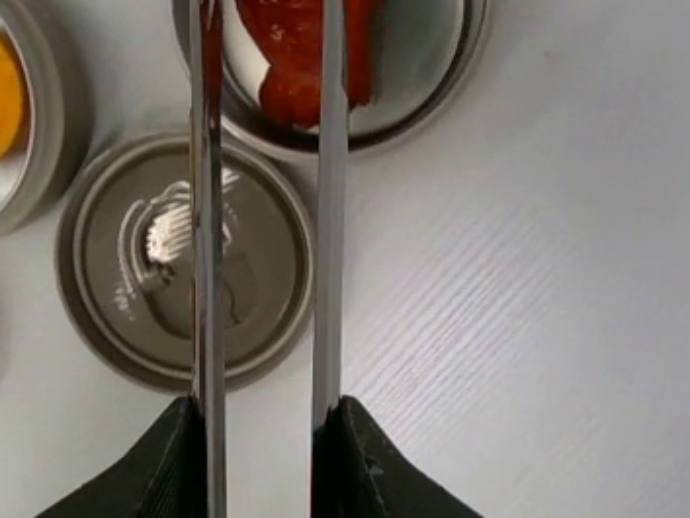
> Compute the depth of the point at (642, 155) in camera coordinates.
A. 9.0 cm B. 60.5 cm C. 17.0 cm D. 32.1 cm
D
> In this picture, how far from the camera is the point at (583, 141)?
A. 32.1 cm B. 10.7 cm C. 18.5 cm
A
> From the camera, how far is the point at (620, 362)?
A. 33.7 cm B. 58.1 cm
A
